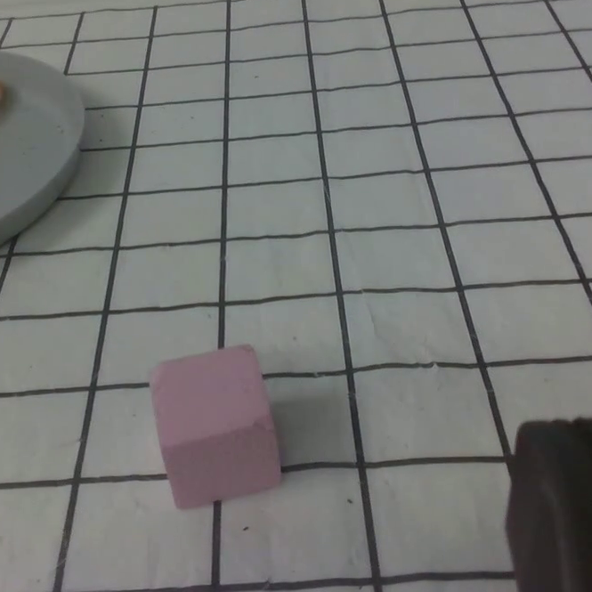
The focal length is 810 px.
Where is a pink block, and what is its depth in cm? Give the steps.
Pixel: (209, 394)
Opposite edges: (198, 355), (232, 496)
Span in pixels = √((232 - 198)² + (496 - 355)²) = 145 px
Physical span ≈ 4.6 cm
Distance from the camera = focal length · physical span / span in pixels = 810 · 4.6 / 145 = 25.7 cm
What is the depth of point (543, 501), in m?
0.092
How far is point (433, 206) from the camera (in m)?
0.364
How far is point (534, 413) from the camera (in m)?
0.278
